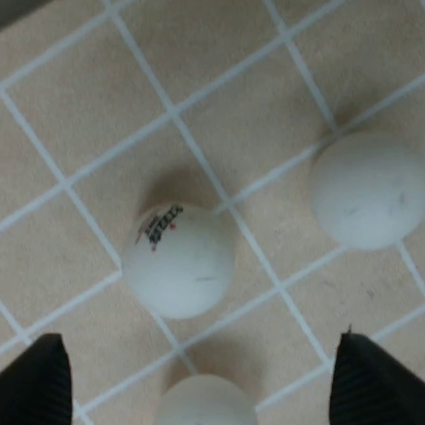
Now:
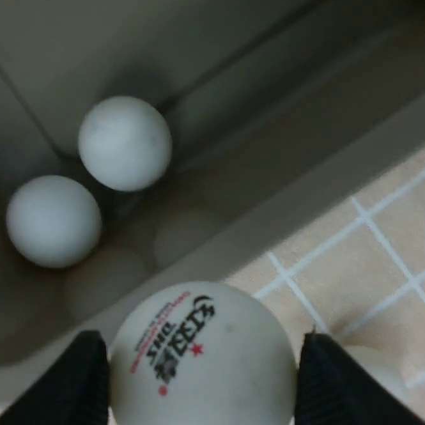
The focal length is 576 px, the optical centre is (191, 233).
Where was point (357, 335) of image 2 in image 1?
[369, 124]
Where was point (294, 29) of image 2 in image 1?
out of view
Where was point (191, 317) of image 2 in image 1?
moved
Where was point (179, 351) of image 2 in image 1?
moved
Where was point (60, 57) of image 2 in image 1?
out of view
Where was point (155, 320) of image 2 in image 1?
moved
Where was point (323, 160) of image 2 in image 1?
out of view
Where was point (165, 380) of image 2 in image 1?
moved
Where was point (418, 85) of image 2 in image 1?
out of view
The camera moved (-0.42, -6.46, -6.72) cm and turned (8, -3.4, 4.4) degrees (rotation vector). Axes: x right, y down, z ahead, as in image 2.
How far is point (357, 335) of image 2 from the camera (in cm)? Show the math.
Same point in image 1: (369, 124)
Lens distortion: small
Corrected for the turn = (369, 124) rotated by (-8, 3.4, -4.4) degrees = (398, 190)
Disparity in y = 190 − 335 = -145 px
Pixels from centre = 190 − 233 = -43 px
Depth = (focal length × move down − pixels from centre × move ahead) / disparity = (576 × (-6.46) − (-43) × (-6.72)) / (-145) = (-3720.96 − 288.96) / (-145) = -4009.92 / (-145) = 27.7 cm
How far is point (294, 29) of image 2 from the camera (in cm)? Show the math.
Same point in image 1: out of view, so can't triangulate
Depth ≈ 26.6 cm
